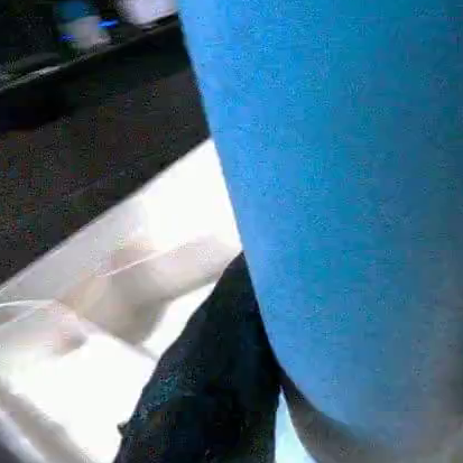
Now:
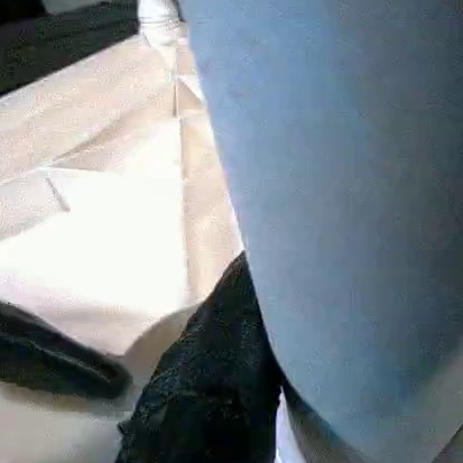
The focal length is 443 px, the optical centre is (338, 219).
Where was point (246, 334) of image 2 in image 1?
on the gripper
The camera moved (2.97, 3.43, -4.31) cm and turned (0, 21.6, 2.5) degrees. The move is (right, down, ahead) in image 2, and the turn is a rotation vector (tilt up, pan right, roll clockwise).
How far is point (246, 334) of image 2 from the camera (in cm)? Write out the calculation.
Match in image 1: it moves with the camera, so can't triangulate
Depth by eye ≈ 7.3 cm
